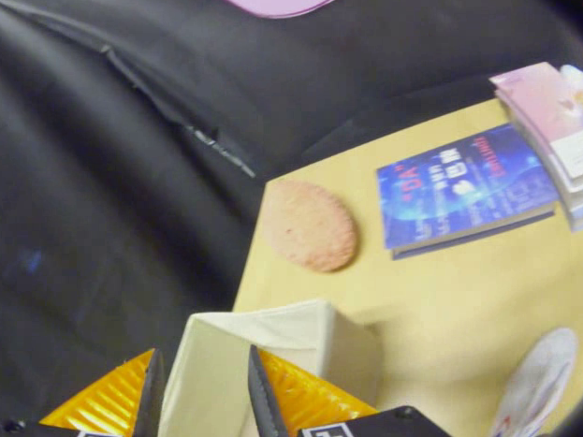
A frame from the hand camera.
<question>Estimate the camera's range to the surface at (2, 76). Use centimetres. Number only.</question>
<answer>37.3</answer>
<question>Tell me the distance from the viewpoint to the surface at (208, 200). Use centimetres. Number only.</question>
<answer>74.7</answer>
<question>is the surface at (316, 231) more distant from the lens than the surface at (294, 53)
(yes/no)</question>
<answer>No</answer>
